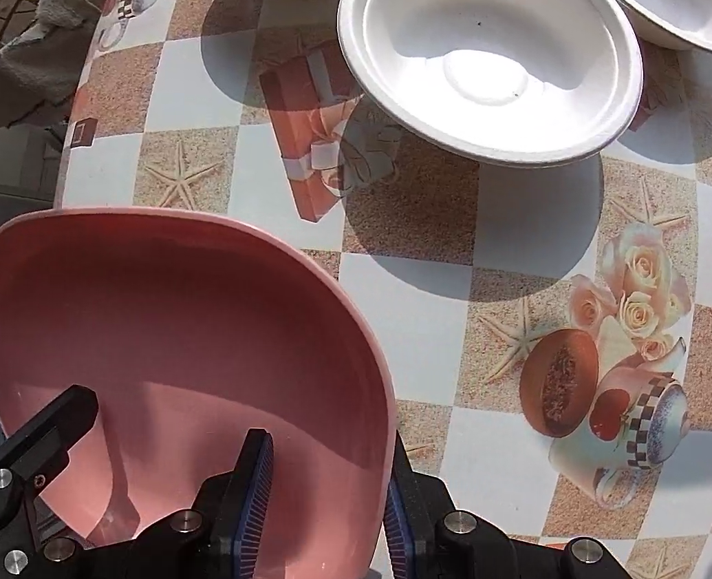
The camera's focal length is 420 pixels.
[request] How far off is the surface at (606, 359) from whoever took this picture, in cm?
[reply] 17.9
[request] How far off is the surface at (67, 314) from whoever took this picture, in cm?
[reply] 11.8
[request] How far off is the surface at (395, 152) from whoever took this picture, in cm?
[reply] 19.7
[request] How far off is the surface at (418, 170) from whoever took this picture, in cm?
[reply] 19.5
[request] How far off is the surface at (296, 9) from whoever took this picture, in cm?
[reply] 20.7
[request] How far off is the surface at (430, 478) from whoever took this picture, in cm?
[reply] 9.4
[request] is the surface at (600, 549) closer than 10 centimeters to the camera
(yes/no)
[reply] Yes
[request] what's the real distance the surface at (296, 9) to the surface at (600, 549)
Answer in cm.
[reply] 26.9
